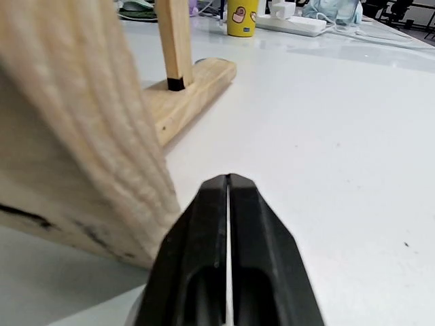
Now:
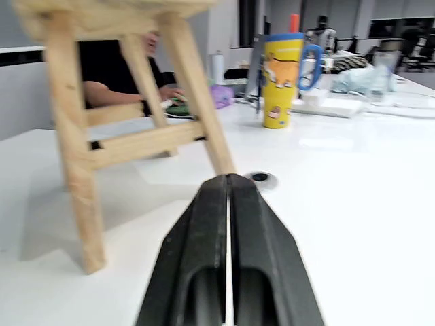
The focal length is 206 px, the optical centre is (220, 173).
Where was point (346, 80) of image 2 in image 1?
[315, 5]
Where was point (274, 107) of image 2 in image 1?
[238, 8]
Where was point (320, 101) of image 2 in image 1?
[287, 14]
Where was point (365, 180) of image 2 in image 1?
[312, 71]
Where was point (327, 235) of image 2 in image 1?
[268, 96]
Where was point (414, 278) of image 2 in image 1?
[332, 118]
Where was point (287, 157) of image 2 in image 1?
[246, 55]
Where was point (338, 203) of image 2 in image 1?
[284, 82]
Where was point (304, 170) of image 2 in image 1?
[260, 63]
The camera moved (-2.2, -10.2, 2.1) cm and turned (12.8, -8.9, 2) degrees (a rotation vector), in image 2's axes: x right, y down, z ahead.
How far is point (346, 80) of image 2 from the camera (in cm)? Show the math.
Match in image 1: (315, 5)
Lens distortion: small
Without the rotation = (315, 5) rotated by (-12.8, 8.9, -2) degrees = (335, 58)
Disparity in y = 58 − 80 = -22 px
Pixels from centre = 58 − 173 = -115 px
Depth = (focal length × move down − pixels from centre × move ahead) / disparity = (206 × (-10.2) − (-115) × 2.1) / (-22) = (-2101.2 − (-241.5)) / (-22) = -1859.7 / (-22) = 84.5 cm
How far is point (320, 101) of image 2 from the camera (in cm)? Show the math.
Match in image 1: (287, 14)
Lens distortion: small
Without the rotation = (287, 14) rotated by (-12.8, 8.9, -2) degrees = (308, 69)
Disparity in y = 69 − 101 = -32 px
Pixels from centre = 69 − 173 = -104 px
Depth = (focal length × move down − pixels from centre × move ahead) / disparity = (206 × (-10.2) − (-104) × 2.1) / (-32) = (-2101.2 − (-218.4)) / (-32) = -1882.8 / (-32) = 58.8 cm
